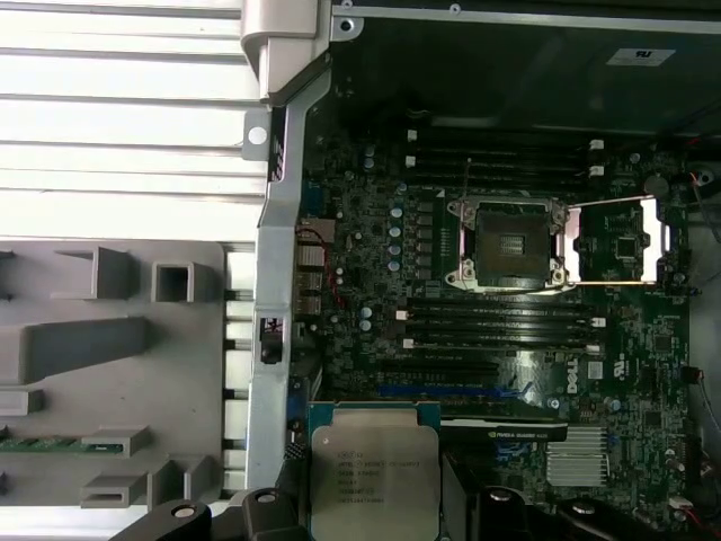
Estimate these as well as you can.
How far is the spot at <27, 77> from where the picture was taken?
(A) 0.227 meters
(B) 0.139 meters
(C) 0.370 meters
(C) 0.370 meters
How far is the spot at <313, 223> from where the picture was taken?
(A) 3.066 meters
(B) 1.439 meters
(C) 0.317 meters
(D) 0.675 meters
(C) 0.317 meters
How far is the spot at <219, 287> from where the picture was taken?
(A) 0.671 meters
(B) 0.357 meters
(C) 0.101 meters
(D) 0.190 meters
(B) 0.357 meters
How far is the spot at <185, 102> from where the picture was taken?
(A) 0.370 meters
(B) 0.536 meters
(A) 0.370 meters
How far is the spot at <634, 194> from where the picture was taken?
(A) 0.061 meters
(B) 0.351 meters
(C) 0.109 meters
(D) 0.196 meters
(B) 0.351 meters
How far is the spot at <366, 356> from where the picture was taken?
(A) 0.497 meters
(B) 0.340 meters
(B) 0.340 meters
